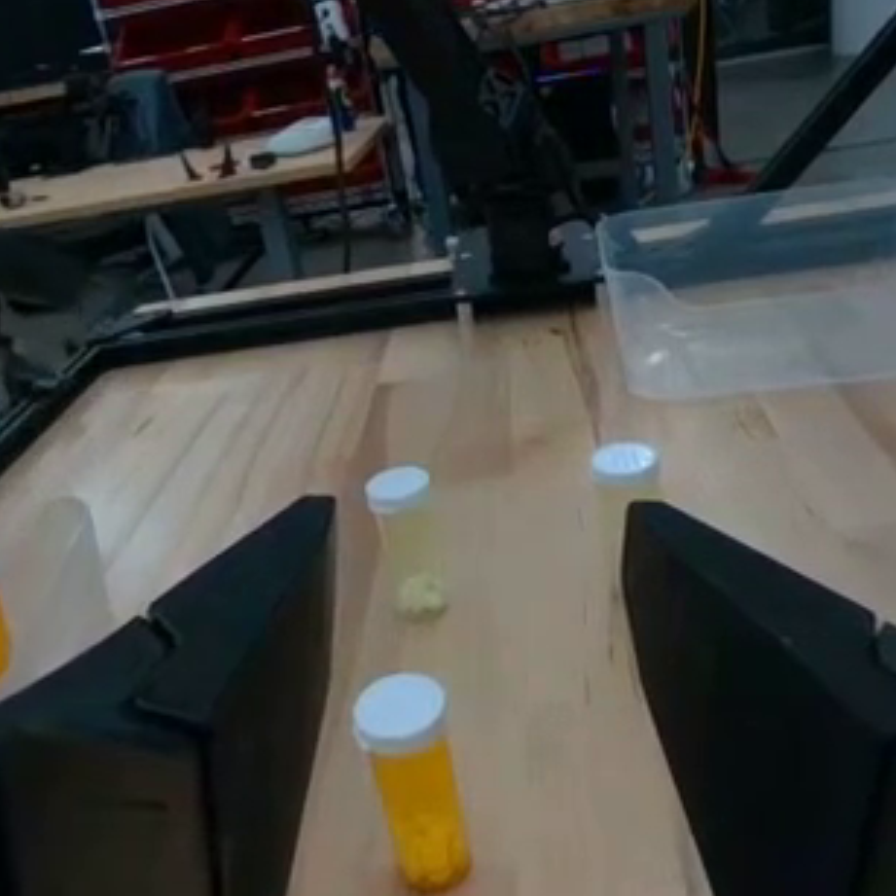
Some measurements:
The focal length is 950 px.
- Determine whether the white cap @ x=401, y=701 is wider than 5 centimetres.
- No.
- Checking: how far is the white cap @ x=401, y=701 from my camera right now (cm)? Round it.
- 27 centimetres.
